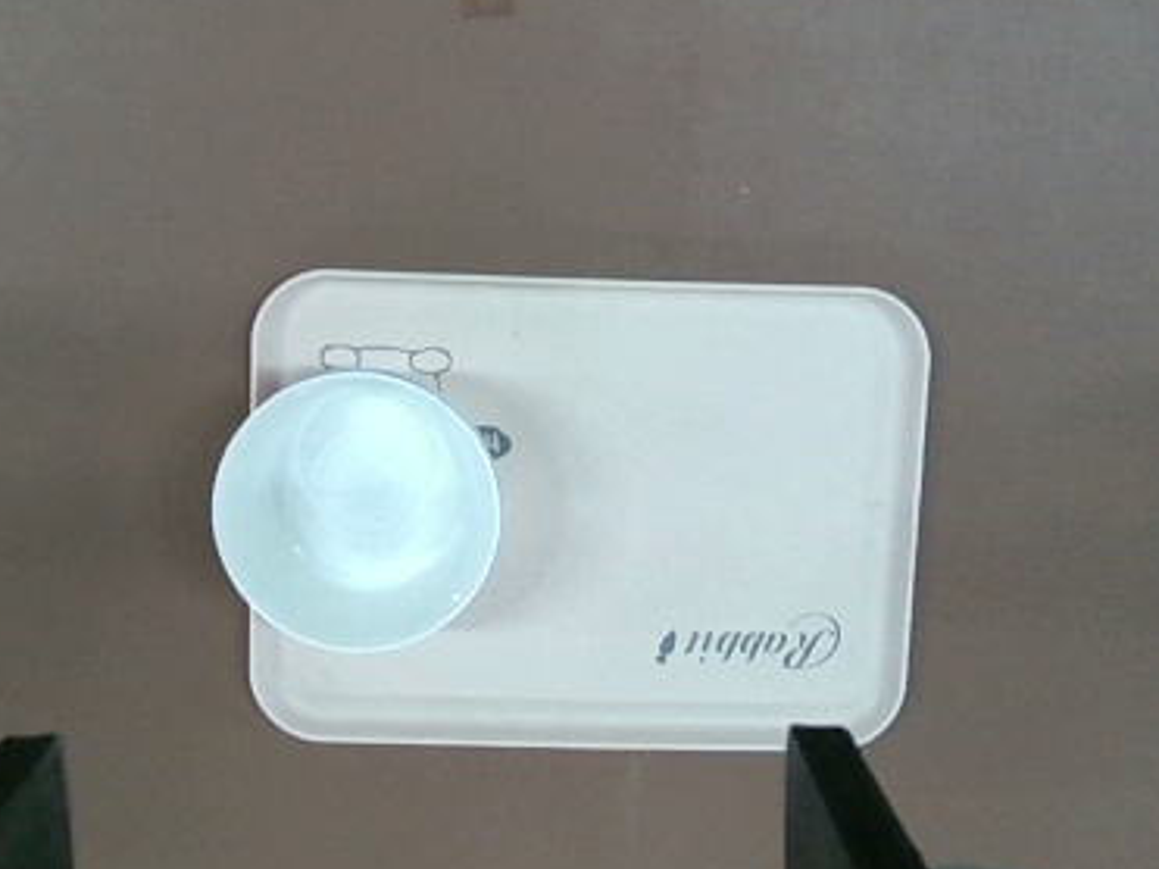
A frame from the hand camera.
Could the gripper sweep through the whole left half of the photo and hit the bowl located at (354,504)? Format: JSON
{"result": "yes"}
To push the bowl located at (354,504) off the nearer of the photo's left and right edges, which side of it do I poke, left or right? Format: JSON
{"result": "right"}
